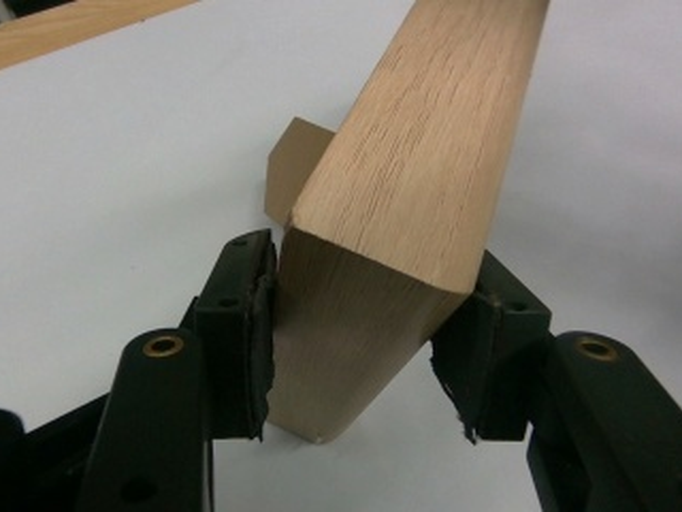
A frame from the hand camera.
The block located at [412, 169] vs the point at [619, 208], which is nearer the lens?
the block located at [412, 169]
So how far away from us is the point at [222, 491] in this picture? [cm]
approximately 15.4 centimetres
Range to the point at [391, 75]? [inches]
approximately 3.7 inches
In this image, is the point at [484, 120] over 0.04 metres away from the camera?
yes
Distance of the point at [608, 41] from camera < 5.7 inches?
no
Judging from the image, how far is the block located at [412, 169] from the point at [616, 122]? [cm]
approximately 24.8 centimetres
